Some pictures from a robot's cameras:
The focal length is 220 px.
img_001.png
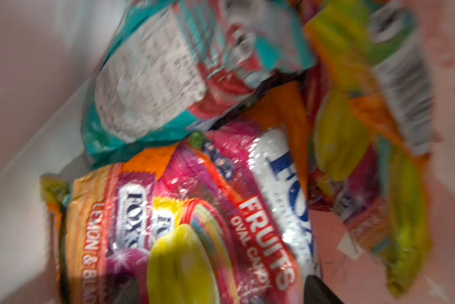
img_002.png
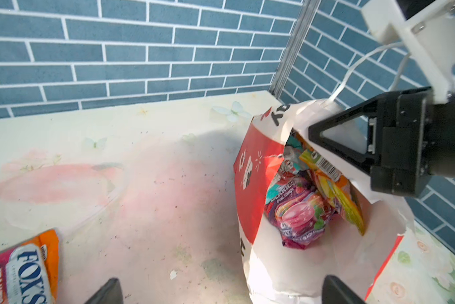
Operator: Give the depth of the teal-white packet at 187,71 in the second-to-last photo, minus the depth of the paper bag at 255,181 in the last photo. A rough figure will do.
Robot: -14 cm
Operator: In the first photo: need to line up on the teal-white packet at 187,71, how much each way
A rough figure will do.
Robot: left by 1 cm / up by 7 cm
